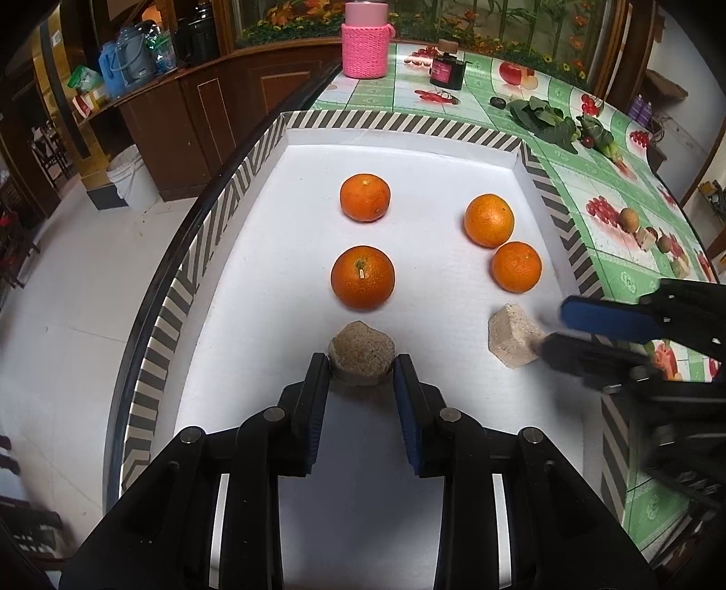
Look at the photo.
width of the orange at (361, 275) in metres?
0.03 m or so.
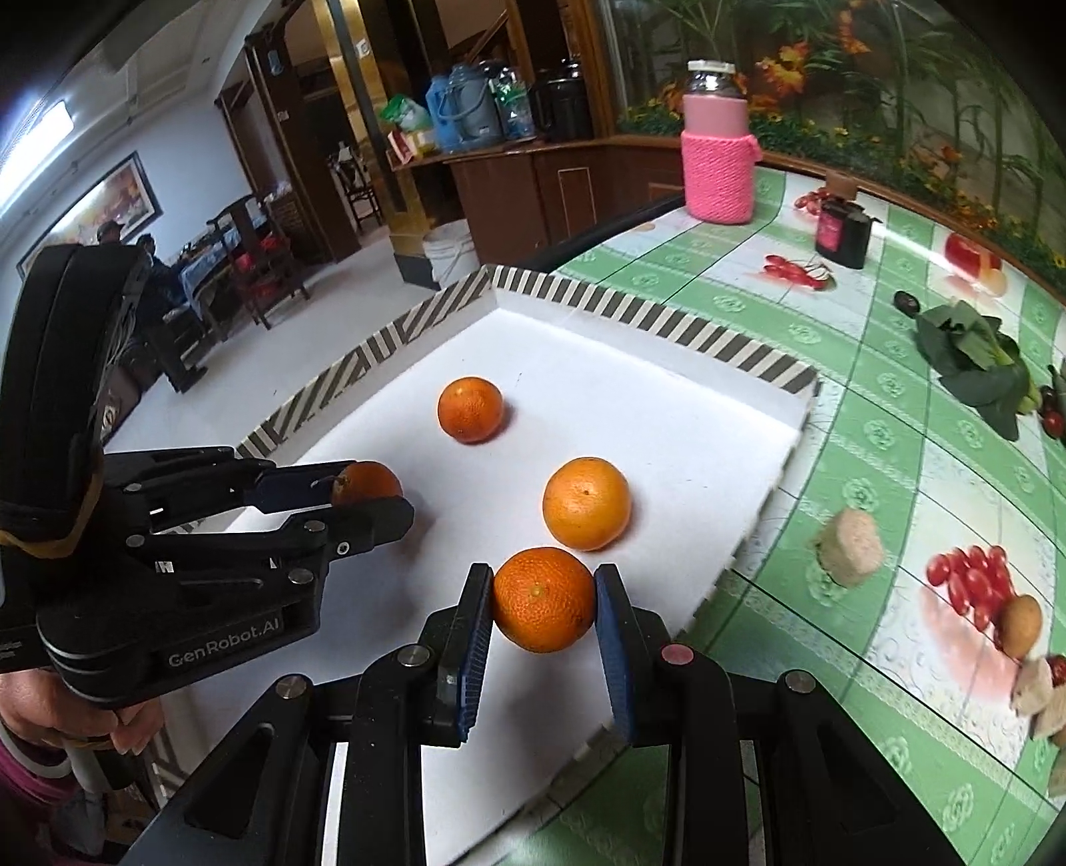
width of the brighter orange at (586, 506) in metres?
0.03 m or so.
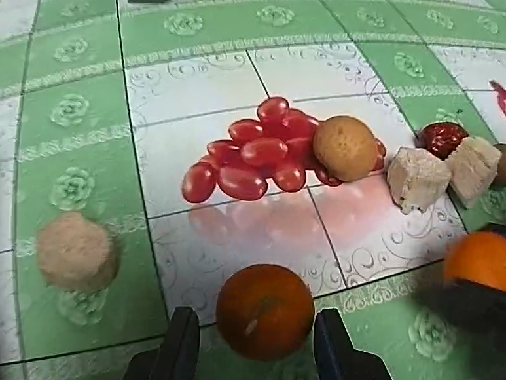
width of the dark orange at (264, 306) in metres?
0.03 m or so.
